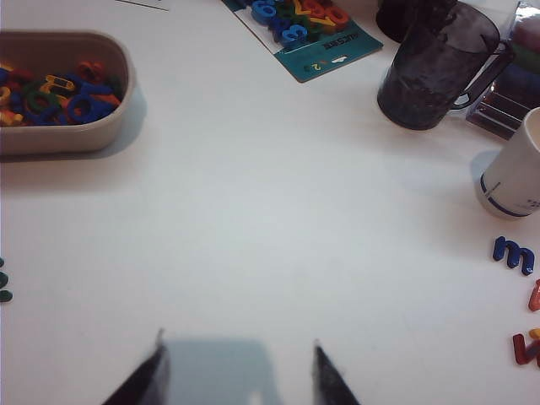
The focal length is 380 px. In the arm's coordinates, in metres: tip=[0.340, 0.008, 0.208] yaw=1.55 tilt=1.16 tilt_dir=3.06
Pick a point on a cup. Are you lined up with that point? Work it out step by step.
Cup: pixel (510, 172)
Going straight down, the gripper lands: below the picture
Error right in the picture ≈ 0.221 m
Error up in the picture ≈ 0.185 m
Picture right, in the arm's axes = (cos(yaw), sin(yaw)) = (cos(1.55), sin(1.55)) = (0.021, 1.000)
Picture up, in the arm's axes = (-sin(yaw), cos(yaw)) = (-1.000, 0.021)
Move = error right * picture right + error up * picture up = 0.221 * (0.021, 1.000) + 0.185 * (-1.000, 0.021) = (-0.180, 0.225) m
Goal = tip + move = (0.340, 0.008) + (-0.180, 0.225) = (0.160, 0.233) m
Distance to move = sqrt((-0.180)^2 + 0.225^2) = 0.288 m
Lined up (within 0.02 m)? 0.288 >= 0.02, so no
